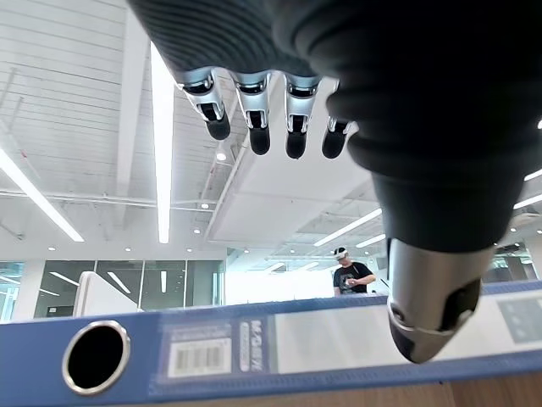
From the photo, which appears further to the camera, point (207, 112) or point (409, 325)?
point (207, 112)

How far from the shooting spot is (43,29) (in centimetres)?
135.7

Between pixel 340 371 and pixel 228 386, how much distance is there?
48mm

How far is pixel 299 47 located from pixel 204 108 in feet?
0.344

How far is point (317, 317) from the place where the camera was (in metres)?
0.127

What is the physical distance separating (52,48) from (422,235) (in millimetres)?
2119

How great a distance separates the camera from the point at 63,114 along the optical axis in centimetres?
188.2

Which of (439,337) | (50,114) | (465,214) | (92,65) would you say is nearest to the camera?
(465,214)

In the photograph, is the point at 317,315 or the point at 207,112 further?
the point at 207,112

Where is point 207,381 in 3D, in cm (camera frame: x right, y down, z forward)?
(-3.0, 6.9, 11.4)

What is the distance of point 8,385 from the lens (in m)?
0.105

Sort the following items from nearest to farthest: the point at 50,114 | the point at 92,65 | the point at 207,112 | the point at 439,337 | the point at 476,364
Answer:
the point at 439,337
the point at 476,364
the point at 207,112
the point at 92,65
the point at 50,114

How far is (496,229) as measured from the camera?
6.4cm

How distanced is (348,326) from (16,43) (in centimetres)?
215.4

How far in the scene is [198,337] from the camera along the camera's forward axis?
124mm

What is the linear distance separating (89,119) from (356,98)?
96.84 inches

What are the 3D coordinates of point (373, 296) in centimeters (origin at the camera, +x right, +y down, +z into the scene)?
(4.8, 3.9, 13.3)

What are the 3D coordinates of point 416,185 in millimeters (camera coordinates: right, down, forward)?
(32, -8, 62)

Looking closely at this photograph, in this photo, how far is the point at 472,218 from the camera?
6.1 centimetres

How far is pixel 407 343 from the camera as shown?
93 millimetres

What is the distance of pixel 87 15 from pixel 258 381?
190.0cm

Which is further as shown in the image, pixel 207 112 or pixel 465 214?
pixel 207 112

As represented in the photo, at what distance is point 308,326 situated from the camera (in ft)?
0.409
